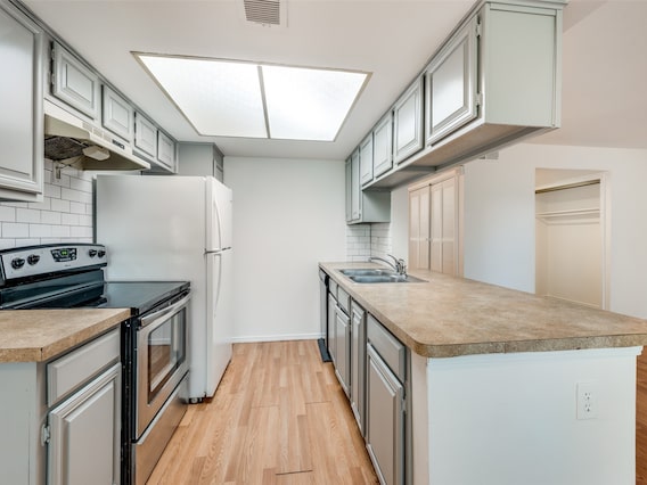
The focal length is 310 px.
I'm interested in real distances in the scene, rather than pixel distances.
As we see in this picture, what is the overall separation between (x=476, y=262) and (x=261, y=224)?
8.44ft

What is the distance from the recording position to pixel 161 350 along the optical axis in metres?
1.84

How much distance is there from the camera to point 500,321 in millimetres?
1201

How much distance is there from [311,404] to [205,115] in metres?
2.42

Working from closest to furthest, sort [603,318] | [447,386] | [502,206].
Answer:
[447,386]
[603,318]
[502,206]

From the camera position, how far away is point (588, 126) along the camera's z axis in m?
3.33

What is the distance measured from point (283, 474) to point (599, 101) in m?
3.77

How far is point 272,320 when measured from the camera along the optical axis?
12.5 ft

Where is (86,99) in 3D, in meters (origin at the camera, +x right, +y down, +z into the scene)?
(-1.35, -0.81, 1.78)

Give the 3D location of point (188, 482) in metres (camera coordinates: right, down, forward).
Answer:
(-0.70, 1.24, 1.62)

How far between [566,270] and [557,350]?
19.0 ft

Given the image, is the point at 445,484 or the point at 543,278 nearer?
the point at 445,484

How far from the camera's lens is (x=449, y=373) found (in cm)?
103

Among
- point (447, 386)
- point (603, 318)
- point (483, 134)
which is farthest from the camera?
point (483, 134)

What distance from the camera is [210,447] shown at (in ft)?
6.15

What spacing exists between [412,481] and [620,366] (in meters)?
0.85

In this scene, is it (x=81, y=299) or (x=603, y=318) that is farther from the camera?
(x=81, y=299)

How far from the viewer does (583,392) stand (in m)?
1.08

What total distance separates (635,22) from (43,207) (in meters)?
3.53

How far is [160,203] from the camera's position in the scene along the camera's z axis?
7.52 feet

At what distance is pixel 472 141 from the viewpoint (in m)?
1.56

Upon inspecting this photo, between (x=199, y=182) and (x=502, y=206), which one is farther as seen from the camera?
(x=502, y=206)

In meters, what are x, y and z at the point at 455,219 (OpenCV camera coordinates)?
(1.43, -0.25, 3.37)
